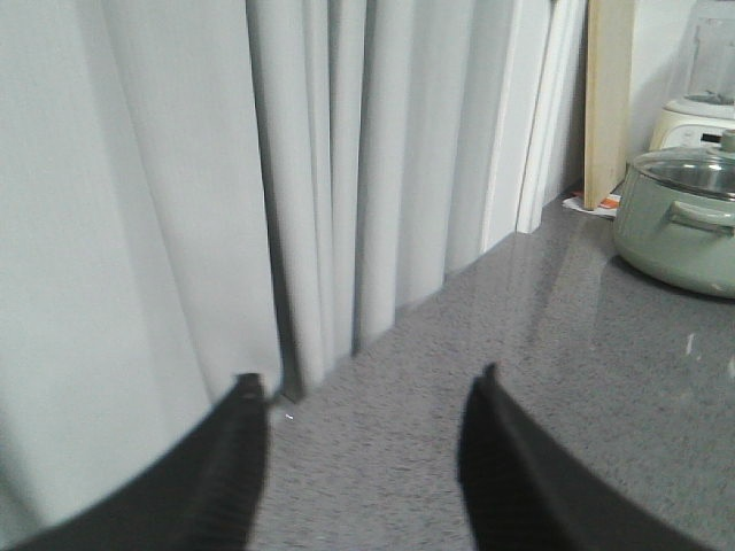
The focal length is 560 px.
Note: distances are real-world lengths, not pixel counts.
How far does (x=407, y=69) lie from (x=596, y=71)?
20.29 inches

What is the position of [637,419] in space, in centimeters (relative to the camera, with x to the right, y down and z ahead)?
(23.2, 14.4, 49.2)

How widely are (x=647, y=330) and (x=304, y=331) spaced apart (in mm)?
383

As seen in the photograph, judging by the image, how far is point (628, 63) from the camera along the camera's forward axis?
1.04 meters

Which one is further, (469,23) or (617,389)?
(469,23)

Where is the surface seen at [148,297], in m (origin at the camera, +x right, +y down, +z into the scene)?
(-0.129, 0.027, 0.335)

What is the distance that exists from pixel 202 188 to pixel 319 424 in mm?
218

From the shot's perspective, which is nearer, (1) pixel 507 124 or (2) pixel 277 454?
(2) pixel 277 454

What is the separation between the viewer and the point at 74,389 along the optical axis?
0.32 m

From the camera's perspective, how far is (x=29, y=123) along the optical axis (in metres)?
0.26

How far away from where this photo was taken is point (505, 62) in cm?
70.3

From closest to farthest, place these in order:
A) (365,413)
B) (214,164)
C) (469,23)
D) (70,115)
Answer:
(70,115)
(214,164)
(365,413)
(469,23)

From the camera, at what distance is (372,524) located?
15.27 inches

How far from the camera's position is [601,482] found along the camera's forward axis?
0.08 meters

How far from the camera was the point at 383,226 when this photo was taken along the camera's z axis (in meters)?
0.58

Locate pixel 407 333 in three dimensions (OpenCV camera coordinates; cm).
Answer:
(4.2, 8.7, 60.7)

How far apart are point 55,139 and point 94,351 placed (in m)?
0.12

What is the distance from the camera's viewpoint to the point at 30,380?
11.85 inches

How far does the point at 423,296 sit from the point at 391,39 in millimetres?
315

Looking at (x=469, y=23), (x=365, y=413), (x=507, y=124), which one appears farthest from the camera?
(x=507, y=124)

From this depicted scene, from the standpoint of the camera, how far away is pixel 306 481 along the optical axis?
1.377ft

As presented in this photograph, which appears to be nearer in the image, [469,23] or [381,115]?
[381,115]

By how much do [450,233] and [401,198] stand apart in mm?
162
